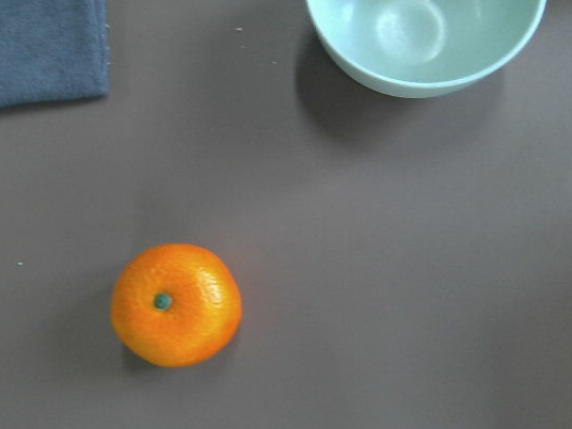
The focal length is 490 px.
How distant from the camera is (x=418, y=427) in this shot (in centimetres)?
29.5

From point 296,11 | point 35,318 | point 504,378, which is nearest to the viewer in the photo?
point 504,378

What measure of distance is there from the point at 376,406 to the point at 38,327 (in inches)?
8.70

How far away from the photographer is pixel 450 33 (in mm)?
329

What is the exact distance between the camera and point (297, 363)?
0.305 meters

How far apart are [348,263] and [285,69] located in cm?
13.8

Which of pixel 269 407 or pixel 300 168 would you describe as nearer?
pixel 269 407

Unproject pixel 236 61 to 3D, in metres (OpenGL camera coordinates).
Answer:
(-0.034, 0.106, -0.342)

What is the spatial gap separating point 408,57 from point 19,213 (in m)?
0.283

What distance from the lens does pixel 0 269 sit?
1.071 feet

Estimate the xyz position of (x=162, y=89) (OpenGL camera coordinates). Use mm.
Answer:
(-86, 87, -342)

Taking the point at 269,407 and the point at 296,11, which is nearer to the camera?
the point at 269,407

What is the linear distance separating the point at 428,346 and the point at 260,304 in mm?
105

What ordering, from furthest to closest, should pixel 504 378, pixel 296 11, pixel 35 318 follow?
1. pixel 296 11
2. pixel 35 318
3. pixel 504 378

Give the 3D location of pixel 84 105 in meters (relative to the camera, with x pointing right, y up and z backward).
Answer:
(-0.142, 0.077, -0.344)

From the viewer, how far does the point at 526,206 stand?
1.027ft

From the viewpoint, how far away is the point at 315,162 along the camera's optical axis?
326 millimetres

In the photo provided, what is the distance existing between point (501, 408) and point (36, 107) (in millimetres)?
362

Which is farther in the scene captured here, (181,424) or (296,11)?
(296,11)

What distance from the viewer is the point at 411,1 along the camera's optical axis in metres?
0.337

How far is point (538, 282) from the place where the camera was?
30.5 cm

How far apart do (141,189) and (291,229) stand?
0.346 ft

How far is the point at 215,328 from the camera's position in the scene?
265 millimetres
